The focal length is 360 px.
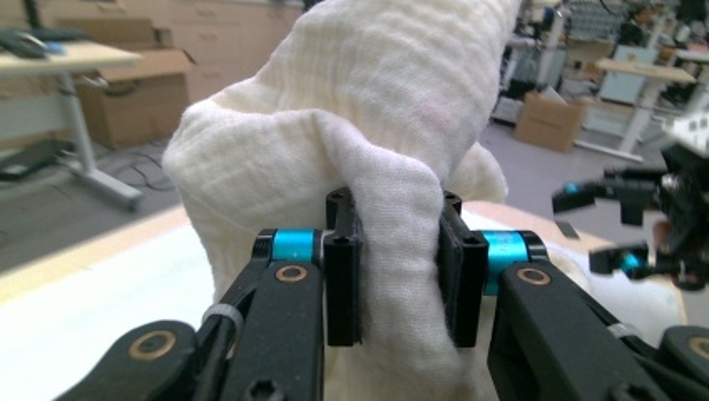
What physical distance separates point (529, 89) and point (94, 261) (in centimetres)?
354.5

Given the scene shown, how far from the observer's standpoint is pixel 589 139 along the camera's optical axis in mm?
3155

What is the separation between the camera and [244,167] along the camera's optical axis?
113 mm

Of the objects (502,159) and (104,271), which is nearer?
(104,271)

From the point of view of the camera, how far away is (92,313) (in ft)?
1.017

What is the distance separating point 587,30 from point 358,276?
4.875 metres

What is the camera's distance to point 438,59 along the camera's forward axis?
4.05 inches

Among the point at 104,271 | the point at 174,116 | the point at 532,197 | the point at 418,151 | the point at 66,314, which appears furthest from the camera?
the point at 174,116

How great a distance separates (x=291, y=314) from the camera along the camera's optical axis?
58 mm

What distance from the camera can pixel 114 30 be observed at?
2.049 metres

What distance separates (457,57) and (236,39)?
301.8 centimetres

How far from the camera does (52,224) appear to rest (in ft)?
4.656

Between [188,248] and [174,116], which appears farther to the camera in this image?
[174,116]

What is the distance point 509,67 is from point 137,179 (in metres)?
3.355

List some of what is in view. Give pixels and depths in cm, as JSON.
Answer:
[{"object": "cloth", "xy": [377, 107], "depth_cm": 10.4}]

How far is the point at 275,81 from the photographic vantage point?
14.2 cm

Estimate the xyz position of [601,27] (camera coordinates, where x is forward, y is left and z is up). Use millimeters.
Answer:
(3776, -2607, 1808)

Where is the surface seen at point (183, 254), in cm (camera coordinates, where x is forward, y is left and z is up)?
(38.9, 18.3, -6.0)
